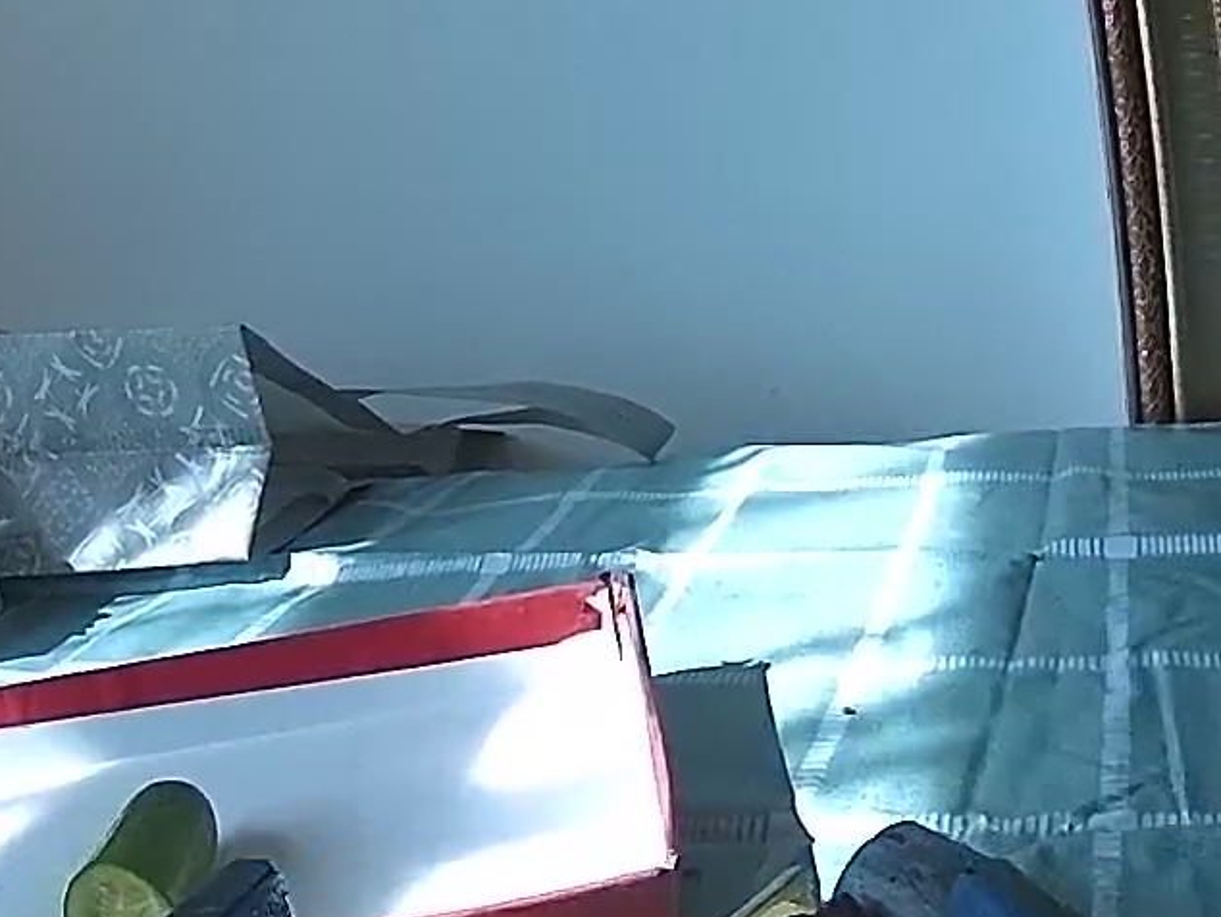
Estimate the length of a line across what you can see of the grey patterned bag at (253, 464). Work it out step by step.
Real span: about 10.7 cm
Edges: (253, 334), (253, 555)
Span in pixels = 555 - 334 = 221 px
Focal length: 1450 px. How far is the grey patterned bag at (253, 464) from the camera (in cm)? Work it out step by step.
Distance = focal length * real span / span in pixels = 1450 * 10.7 / 221 = 70.2 cm
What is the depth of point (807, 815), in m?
0.40
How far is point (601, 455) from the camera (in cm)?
84.4
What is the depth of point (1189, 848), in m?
0.35
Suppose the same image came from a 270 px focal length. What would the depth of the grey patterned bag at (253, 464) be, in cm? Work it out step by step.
Distance = focal length * real span / span in pixels = 270 * 10.7 / 221 = 13.1 cm
